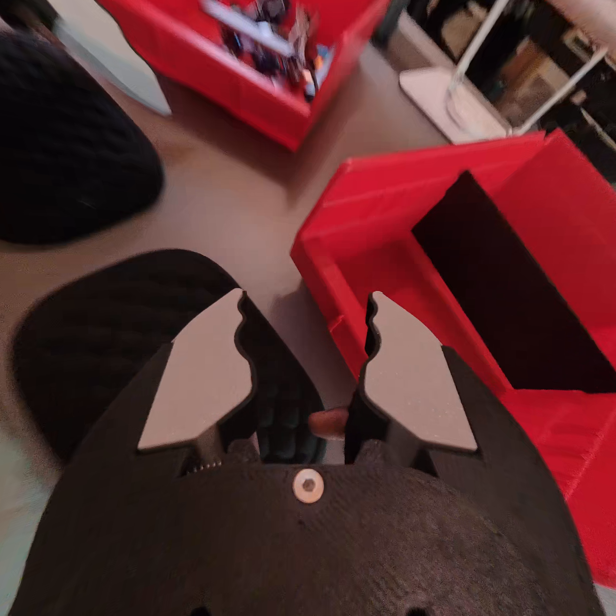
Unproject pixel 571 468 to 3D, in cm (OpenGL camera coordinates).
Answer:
(14.9, -9.1, -14.7)

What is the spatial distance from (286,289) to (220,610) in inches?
7.37

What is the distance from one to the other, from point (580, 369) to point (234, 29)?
44.2 cm

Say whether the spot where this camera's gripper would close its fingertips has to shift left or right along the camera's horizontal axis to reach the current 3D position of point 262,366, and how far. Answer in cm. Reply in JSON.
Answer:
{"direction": "left", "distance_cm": 2.9}

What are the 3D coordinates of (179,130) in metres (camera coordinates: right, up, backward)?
(-0.118, 0.164, -0.238)

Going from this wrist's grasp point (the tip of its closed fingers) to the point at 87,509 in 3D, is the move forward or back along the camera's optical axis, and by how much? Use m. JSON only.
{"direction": "back", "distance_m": 0.095}

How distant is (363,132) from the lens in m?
0.33

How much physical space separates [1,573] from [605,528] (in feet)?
0.89

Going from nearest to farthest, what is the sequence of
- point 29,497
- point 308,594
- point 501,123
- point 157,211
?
1. point 308,594
2. point 29,497
3. point 157,211
4. point 501,123

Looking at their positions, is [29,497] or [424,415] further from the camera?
[29,497]

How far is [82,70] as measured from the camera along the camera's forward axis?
20.6 cm

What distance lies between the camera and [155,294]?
0.16 m

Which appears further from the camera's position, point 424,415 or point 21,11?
point 21,11

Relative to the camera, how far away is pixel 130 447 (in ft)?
0.20

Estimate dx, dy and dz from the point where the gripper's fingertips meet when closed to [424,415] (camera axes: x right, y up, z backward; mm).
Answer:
(31, -36, 77)

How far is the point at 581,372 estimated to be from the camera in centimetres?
19.1

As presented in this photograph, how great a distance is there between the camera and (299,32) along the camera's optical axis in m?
0.31

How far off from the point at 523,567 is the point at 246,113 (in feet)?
1.04

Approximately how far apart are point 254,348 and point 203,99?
264mm

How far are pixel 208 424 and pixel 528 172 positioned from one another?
384 mm

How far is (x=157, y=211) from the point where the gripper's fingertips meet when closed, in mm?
147

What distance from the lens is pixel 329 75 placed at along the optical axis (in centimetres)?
21.1

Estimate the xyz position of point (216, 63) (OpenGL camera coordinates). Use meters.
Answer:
(-0.076, 0.203, -0.214)

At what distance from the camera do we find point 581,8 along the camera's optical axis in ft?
0.90

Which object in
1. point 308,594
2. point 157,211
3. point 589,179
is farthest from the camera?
point 589,179

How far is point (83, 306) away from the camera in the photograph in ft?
0.49

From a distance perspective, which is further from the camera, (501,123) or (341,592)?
(501,123)
